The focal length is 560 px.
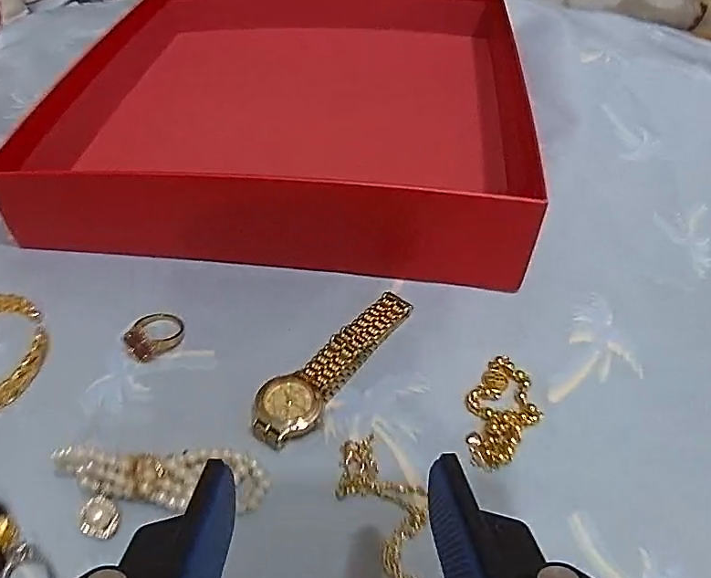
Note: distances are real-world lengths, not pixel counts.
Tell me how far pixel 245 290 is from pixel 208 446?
71 mm

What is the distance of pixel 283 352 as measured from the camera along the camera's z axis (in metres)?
0.20

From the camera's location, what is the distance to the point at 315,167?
28.0 centimetres

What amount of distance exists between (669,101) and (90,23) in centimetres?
47.3

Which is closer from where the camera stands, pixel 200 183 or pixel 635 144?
pixel 200 183

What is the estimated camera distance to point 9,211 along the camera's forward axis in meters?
0.23

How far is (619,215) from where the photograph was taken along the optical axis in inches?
10.29

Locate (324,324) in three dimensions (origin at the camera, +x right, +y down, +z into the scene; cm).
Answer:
(-1.2, 1.3, 21.4)

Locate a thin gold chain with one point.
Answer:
(394, 557)

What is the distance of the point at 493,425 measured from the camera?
0.600 feet

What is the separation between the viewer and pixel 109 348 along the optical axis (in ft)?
0.67

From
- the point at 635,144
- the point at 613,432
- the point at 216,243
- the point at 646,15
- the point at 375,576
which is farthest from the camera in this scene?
the point at 646,15

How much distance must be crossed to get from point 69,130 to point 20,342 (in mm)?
136

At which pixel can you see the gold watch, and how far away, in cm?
(321, 373), 19.5 cm

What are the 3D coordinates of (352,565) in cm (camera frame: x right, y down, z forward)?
(0.0, 8.0, 15.0)

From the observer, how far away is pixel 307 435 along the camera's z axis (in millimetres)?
181

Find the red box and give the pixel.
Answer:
(268, 225)

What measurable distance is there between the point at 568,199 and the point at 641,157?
7.0 cm

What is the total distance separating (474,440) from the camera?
0.590 feet

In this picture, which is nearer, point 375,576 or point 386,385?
point 375,576
